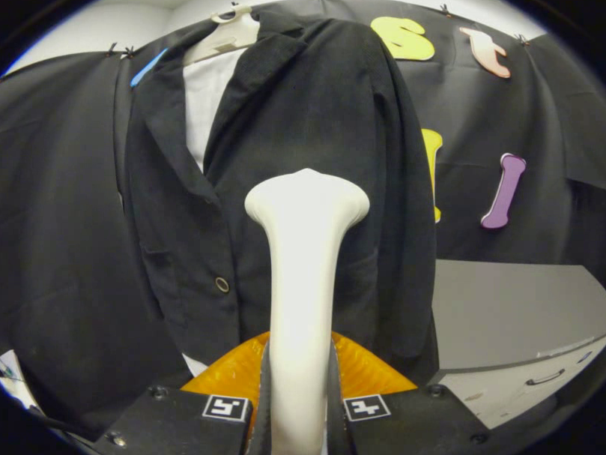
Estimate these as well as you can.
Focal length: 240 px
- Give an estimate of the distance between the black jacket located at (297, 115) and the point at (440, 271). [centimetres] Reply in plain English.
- Taking depth into account, the black jacket located at (297, 115) and the point at (440, 271) are 38.6 cm apart.
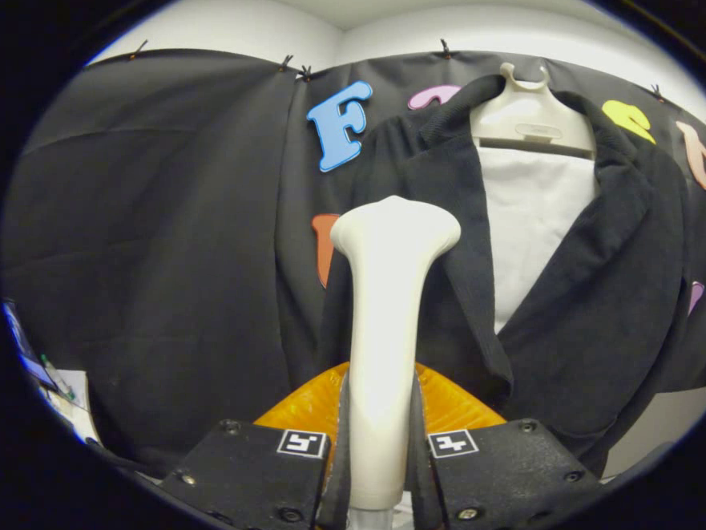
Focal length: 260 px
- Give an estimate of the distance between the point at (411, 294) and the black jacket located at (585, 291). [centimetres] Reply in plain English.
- Taking depth into account, the point at (411, 294) and the black jacket located at (585, 291) are 16.0 cm apart.
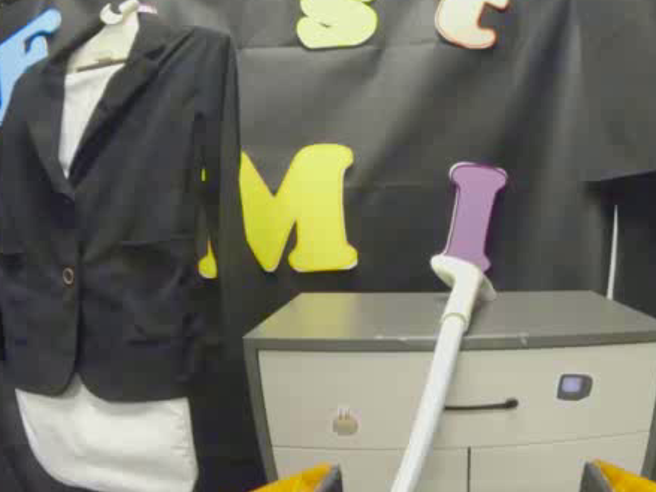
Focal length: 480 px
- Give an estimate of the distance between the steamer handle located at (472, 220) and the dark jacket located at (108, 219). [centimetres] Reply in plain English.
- Taking depth into account, the steamer handle located at (472, 220) and the dark jacket located at (108, 219) are 76.6 cm apart.
